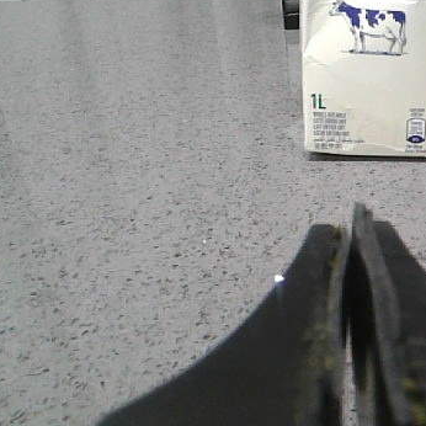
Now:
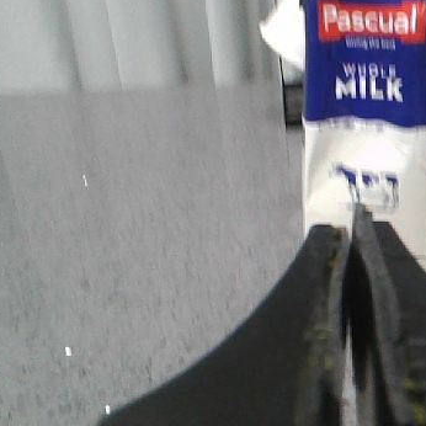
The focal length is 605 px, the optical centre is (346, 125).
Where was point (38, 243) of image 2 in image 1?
[20, 115]
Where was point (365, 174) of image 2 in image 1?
[369, 11]
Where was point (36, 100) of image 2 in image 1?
[23, 6]
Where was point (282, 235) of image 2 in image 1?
[279, 110]
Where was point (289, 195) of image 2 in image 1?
[288, 79]
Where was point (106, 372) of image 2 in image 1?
[88, 217]
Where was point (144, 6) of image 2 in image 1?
out of view
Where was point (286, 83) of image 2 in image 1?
out of view
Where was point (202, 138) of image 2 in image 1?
[196, 36]
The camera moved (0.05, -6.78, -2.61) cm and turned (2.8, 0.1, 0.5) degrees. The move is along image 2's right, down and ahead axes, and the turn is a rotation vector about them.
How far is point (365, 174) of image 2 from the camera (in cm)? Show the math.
Same point in image 1: (369, 11)
Lens distortion: small
With the camera's turn undone = (369, 11) rotated by (-2.8, -0.1, -0.5) degrees = (367, 41)
Disparity in y = 41 - 174 = -133 px
Pixels from centre = 41 - 125 = -84 px
Depth = (focal length * move down - pixels from centre * move ahead) / disparity = (605 * (-6.78) - (-84) * (-2.61)) / (-133) = (-4101.9 - 219.24) / (-133) = -4321.14 / (-133) = 32.5 cm
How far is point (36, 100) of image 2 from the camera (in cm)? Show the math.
Same point in image 1: (23, 6)
Lens distortion: too large to triangulate
Estimated depth: about 72.6 cm
